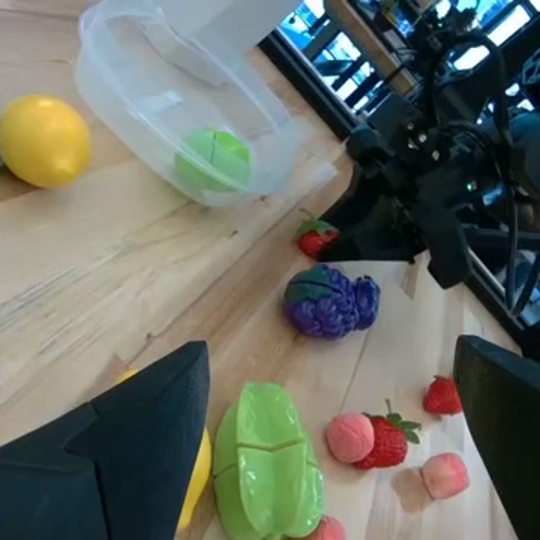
Question: To crop away whatever lies beyond the red strawberry located at (395,429), on the side opposite the yellow toy lemon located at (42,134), which edge of the image would you trim, left or right?
Answer: Right.

Question: From the camera's perspective, is 'to the right of the yellow toy lemon' a wrong description of where the red strawberry located at (395,429) is?
Answer: No.

